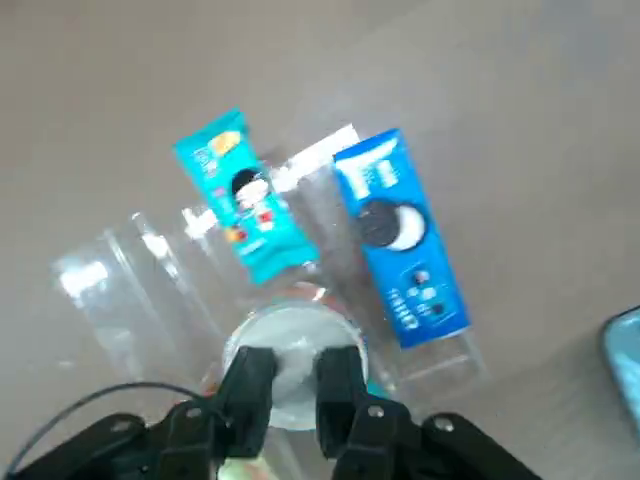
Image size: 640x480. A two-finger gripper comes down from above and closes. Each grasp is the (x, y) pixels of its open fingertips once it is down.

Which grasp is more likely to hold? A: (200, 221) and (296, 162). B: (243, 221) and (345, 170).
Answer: A

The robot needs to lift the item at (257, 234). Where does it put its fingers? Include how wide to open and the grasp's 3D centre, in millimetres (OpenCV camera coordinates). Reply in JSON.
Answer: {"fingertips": [[215, 222], [292, 180]], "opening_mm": 70, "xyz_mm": [-55, -34, 306]}

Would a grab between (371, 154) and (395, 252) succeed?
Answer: No

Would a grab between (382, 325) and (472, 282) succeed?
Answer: No

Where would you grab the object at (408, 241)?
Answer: [[352, 256], [441, 223]]

